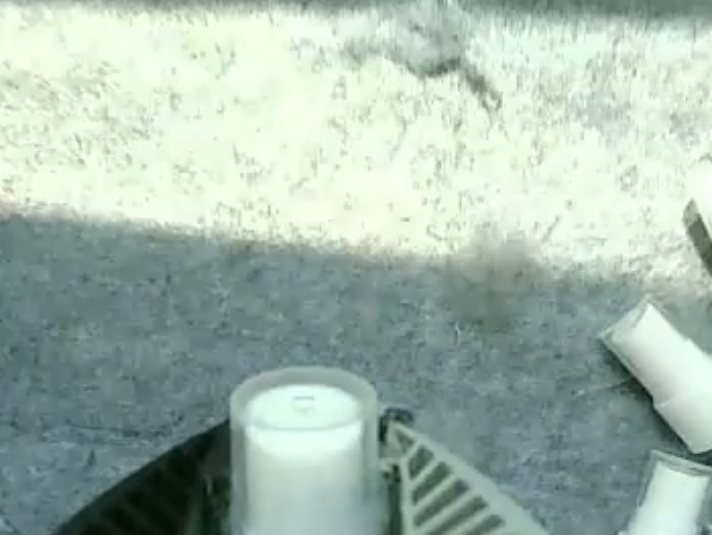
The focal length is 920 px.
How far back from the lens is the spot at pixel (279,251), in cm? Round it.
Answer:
27 centimeters
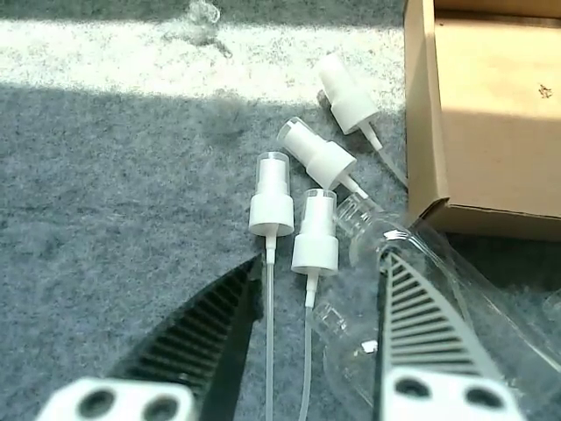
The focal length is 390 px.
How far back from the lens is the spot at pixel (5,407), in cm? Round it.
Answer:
19 centimeters
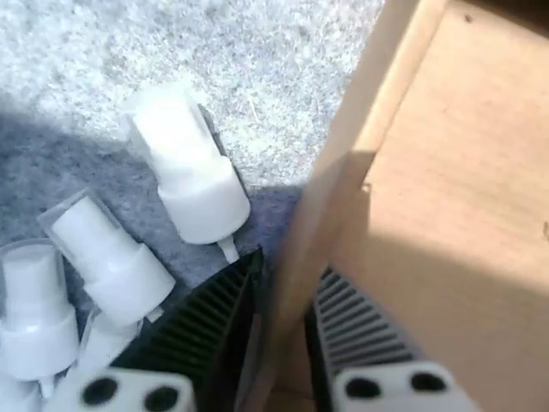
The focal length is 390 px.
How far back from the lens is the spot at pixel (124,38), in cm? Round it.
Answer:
11 centimeters
